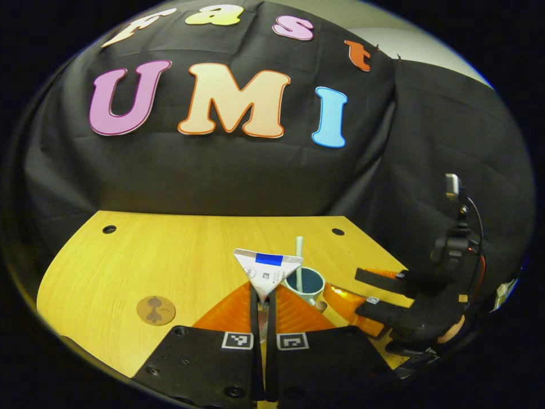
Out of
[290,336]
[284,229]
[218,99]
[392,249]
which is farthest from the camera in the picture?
[392,249]

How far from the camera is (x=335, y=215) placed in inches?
33.01

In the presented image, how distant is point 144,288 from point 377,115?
1.086 meters

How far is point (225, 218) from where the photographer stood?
652 mm

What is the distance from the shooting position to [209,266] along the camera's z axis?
1.331ft

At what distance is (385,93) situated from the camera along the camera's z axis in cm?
60.1

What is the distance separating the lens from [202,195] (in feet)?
1.968

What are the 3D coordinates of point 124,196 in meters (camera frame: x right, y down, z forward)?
(-0.535, -0.035, 0.498)

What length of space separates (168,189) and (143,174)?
112mm

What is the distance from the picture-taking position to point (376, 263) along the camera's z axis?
515mm

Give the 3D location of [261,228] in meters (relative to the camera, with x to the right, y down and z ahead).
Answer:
(-0.039, 0.095, 0.634)

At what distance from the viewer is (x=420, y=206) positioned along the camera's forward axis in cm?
62.4

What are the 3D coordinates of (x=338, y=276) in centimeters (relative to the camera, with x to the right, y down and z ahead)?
(18.3, 22.1, 43.8)

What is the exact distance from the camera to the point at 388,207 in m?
0.760

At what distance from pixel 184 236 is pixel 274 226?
1.051 ft

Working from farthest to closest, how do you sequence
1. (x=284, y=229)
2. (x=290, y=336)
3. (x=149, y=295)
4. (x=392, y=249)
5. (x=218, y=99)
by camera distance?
1. (x=392, y=249)
2. (x=284, y=229)
3. (x=218, y=99)
4. (x=149, y=295)
5. (x=290, y=336)

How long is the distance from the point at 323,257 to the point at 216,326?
498 millimetres

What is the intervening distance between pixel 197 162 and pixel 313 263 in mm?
500

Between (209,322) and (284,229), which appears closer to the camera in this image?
(209,322)

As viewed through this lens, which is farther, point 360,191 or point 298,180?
point 360,191

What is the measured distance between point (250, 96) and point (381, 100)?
25.01 inches

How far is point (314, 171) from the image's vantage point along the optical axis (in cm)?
67.3

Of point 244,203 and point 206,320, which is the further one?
point 244,203
